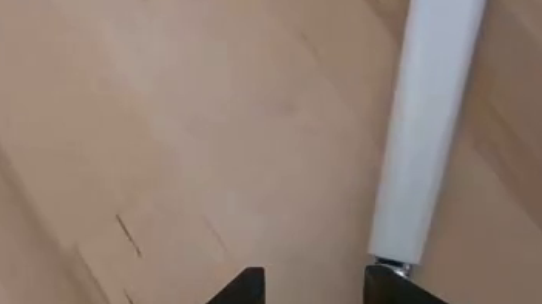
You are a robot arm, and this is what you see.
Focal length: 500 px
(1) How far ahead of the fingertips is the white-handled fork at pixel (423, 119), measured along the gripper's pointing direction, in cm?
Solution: It's 2.7 centimetres.
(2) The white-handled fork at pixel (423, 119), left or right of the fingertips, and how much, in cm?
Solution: It's 2.7 centimetres right.
